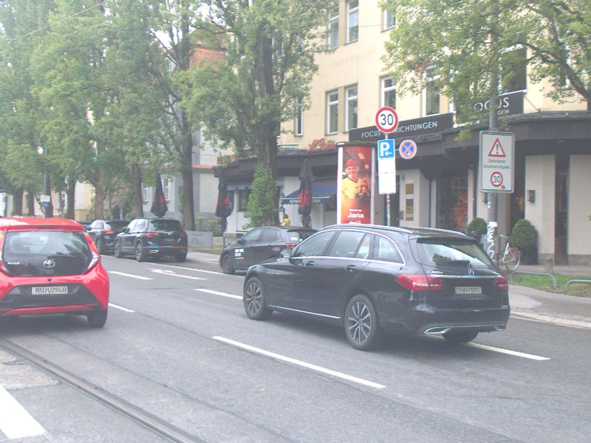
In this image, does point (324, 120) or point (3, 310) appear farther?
point (324, 120)

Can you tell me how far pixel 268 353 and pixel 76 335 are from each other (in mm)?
2609

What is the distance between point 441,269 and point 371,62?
88.7ft

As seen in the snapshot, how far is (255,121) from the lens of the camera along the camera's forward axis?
28.0m

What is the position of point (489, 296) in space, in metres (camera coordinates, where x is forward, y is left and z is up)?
(7.42, -2.13, -0.79)

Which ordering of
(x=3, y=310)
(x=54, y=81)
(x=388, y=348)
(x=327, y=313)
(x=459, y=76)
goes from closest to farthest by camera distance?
(x=388, y=348) → (x=3, y=310) → (x=327, y=313) → (x=459, y=76) → (x=54, y=81)

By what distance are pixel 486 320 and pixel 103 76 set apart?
39.9 meters

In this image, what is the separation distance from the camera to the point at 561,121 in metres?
21.3

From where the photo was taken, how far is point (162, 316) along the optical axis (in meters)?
10.8

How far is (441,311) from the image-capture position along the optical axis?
23.6ft

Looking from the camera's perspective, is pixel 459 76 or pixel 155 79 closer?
pixel 459 76

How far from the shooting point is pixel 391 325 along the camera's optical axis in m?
7.65

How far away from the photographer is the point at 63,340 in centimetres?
848

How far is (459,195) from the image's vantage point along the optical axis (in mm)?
31186

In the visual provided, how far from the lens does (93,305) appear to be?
870 centimetres

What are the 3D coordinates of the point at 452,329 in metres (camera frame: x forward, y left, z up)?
(7.13, -1.65, -1.08)

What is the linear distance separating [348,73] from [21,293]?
2825 cm

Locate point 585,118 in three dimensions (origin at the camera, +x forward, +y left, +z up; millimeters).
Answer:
(21045, -9111, 3093)

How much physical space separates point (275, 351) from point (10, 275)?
11.1 feet

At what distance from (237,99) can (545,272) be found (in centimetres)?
1388

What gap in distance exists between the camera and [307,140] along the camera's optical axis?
122 ft

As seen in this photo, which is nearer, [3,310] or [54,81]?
[3,310]

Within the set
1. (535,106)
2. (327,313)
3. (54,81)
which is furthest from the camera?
(54,81)
